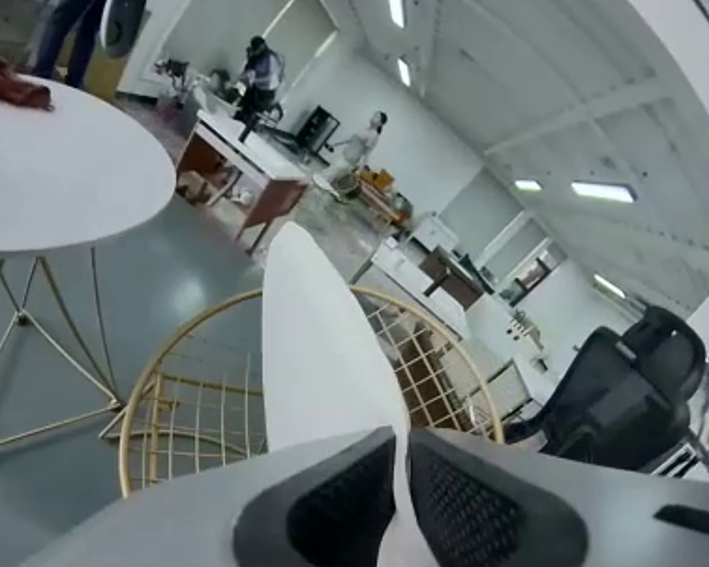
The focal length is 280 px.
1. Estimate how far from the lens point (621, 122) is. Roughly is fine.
~1.7 m
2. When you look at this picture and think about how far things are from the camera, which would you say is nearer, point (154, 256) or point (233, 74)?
Point (154, 256)
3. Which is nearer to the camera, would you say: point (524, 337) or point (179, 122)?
Point (179, 122)
